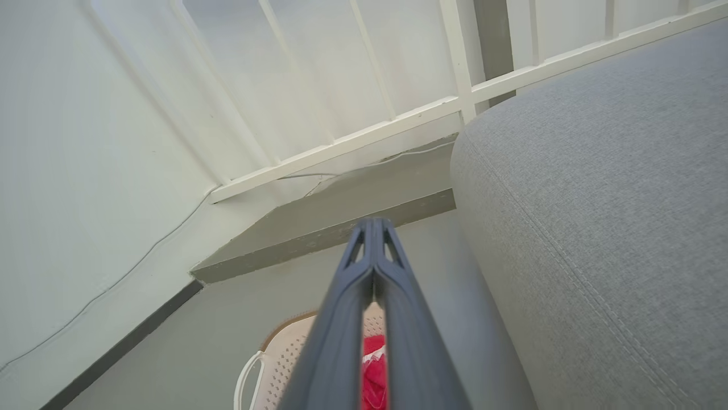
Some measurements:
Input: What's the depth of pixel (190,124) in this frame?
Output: approx. 0.854 m
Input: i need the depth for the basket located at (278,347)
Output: approx. 0.506 m
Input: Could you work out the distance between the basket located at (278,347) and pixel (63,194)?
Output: approx. 0.722 m
